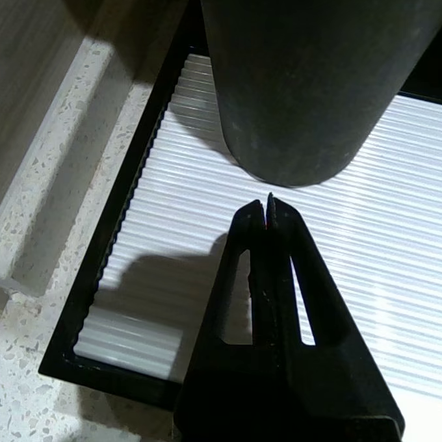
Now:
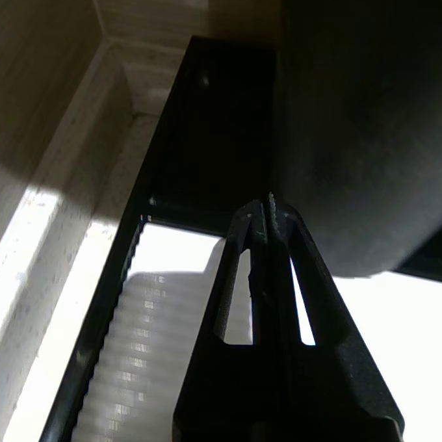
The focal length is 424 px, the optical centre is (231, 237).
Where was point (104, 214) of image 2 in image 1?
[144, 80]
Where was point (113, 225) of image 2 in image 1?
[149, 90]
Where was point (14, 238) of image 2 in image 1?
[75, 77]
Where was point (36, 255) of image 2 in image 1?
[94, 91]
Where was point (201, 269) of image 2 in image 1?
hidden
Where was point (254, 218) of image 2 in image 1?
on the gripper
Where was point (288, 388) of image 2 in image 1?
on the gripper
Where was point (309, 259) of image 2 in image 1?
on the gripper
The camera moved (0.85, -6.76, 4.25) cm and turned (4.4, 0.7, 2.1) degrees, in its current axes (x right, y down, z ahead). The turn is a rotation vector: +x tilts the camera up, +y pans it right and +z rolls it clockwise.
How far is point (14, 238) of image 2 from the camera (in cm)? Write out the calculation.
Same point in image 1: (75, 77)
Lens distortion: small
Without the rotation = (75, 77) rotated by (-4.4, -0.7, -2.1) degrees = (68, 118)
Disparity in y = 118 - 238 = -120 px
Pixels from centre = 118 - 237 = -119 px
Depth = (focal length · move down - pixels from centre · move ahead) / disparity = (424 · (-6.76) - (-119) · 4.25) / (-120) = (-2866.24 - (-505.75)) / (-120) = -2360.49 / (-120) = 19.7 cm
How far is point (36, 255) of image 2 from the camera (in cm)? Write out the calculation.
Same point in image 1: (94, 91)
Lens distortion: small
Without the rotation = (94, 91) rotated by (-4.4, -0.7, -2.1) degrees = (87, 131)
Disparity in y = 131 - 255 = -124 px
Pixels from centre = 131 - 237 = -106 px
Depth = (focal length · move down - pixels from centre · move ahead) / disparity = (424 · (-6.76) - (-106) · 4.25) / (-124) = (-2866.24 - (-450.5)) / (-124) = -2415.74 / (-124) = 19.5 cm
